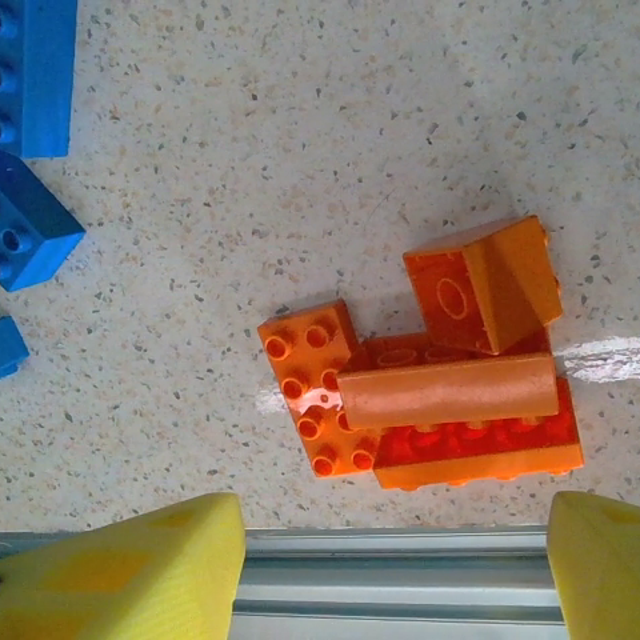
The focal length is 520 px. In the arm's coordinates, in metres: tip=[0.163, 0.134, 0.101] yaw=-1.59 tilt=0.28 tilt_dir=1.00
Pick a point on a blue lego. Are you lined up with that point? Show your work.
Blue lego: at (16, 43)
Where the gripper would land: (444, 381)
Gap right in the image ≈ -0.136 m
Gap up in the image ≈ 0.096 m
Image right, in the arm's axes = (cos(yaw), sin(yaw)) = (cos(-1.59), sin(-1.59)) = (-0.019, -1.000)
Image up, in the arm's axes = (-sin(yaw), cos(yaw)) = (1.000, -0.019)
Move = gap right × image right + gap up × image up = -0.136 × (-0.019, -1.000) + 0.096 × (1.000, -0.019) = (0.099, 0.134) m
Target = tip + move = (0.163, 0.134) + (0.099, 0.134) = (0.262, 0.268) m
Length of the move = √(0.099² + 0.134²) = 0.167 m
Lined up (within 0.02 m)? 0.167 ≥ 0.02, so no
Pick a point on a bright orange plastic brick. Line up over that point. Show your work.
Bright orange plastic brick: at (458, 452)
Where the gripper would land: (444, 381)
Gap right in the image ≈ 0.004 m
Gap up in the image ≈ -0.024 m
Image right, in the arm's axes = (cos(yaw), sin(yaw)) = (cos(-1.59), sin(-1.59)) = (-0.019, -1.000)
Image up, in the arm's axes = (-sin(yaw), cos(yaw)) = (1.000, -0.019)
Move = gap right × image right + gap up × image up = 0.004 × (-0.019, -1.000) + (-0.024) × (1.000, -0.019) = (-0.024, -0.004) m
Target = tip + move = (0.163, 0.134) + (-0.024, -0.004) = (0.139, 0.130) m
Length of the move = √((-0.024)² + (-0.004)²) = 0.024 m
Lined up to begin with (within 0.02 m)? 0.024 ≥ 0.02, so no
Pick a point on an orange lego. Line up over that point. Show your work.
Orange lego: at (487, 290)
Where the gripper would land: (444, 381)
Gap right in the image ≈ 0.010 m
Gap up in the image ≈ 0.027 m
Image right, in the arm's axes = (cos(yaw), sin(yaw)) = (cos(-1.59), sin(-1.59)) = (-0.019, -1.000)
Image up, in the arm's axes = (-sin(yaw), cos(yaw)) = (1.000, -0.019)
Move = gap right × image right + gap up × image up = 0.010 × (-0.019, -1.000) + 0.027 × (1.000, -0.019) = (0.027, -0.011) m
Target = tip + move = (0.163, 0.134) + (0.027, -0.011) = (0.190, 0.123) m
Length of the move = √(0.027² + (-0.011)²) = 0.029 m
Lined up to begin with (within 0.02 m)? 0.029 ≥ 0.02, so no
